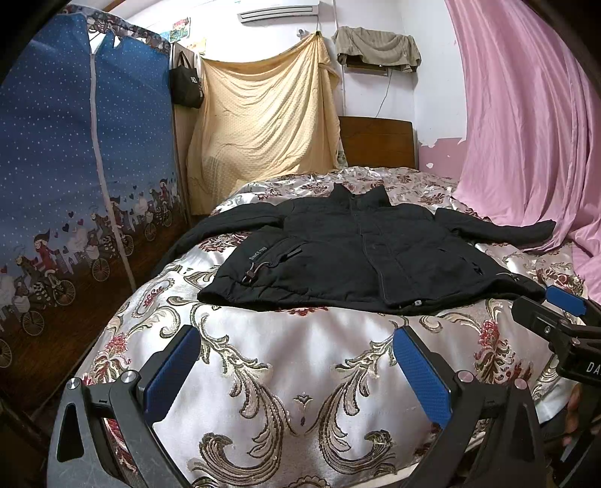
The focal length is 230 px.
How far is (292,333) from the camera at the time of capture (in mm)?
190

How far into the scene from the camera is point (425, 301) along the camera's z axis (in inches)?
9.63

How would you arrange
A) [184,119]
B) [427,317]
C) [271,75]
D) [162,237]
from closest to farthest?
[427,317] → [162,237] → [184,119] → [271,75]

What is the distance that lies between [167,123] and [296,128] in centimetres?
91.9

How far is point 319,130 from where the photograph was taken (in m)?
1.665

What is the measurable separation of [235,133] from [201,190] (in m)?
0.483

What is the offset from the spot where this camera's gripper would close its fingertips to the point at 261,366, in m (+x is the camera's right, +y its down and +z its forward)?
(-0.027, 0.046, 0.033)

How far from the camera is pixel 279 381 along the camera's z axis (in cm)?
15.6

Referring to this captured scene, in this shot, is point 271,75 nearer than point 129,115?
No

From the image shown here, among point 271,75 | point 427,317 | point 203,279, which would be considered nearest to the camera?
point 427,317

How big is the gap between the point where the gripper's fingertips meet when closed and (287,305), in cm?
14.2

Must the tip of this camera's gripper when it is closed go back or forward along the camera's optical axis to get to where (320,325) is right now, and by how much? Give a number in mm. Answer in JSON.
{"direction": "forward", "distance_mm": 66}

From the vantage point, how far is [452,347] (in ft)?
0.542

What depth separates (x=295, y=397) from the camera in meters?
0.147

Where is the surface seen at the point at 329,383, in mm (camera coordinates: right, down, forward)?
(24, 91, 156)

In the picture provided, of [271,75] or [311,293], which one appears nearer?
[311,293]

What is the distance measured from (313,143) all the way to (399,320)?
168.5cm

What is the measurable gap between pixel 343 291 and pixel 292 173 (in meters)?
1.279

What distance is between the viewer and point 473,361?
0.493 feet

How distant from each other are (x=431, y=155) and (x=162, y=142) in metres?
2.030

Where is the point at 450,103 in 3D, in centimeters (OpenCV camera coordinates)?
(113.1, -116.7, 112.0)

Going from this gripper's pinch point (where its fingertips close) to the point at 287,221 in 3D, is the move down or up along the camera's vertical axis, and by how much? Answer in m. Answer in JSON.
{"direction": "up", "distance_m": 0.143}

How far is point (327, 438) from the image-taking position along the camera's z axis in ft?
0.415

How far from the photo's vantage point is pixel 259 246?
0.415 meters

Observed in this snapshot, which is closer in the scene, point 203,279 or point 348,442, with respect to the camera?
point 348,442

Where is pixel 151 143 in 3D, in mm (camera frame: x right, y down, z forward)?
(-750, -610, 909)

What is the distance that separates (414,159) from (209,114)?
182.5 cm
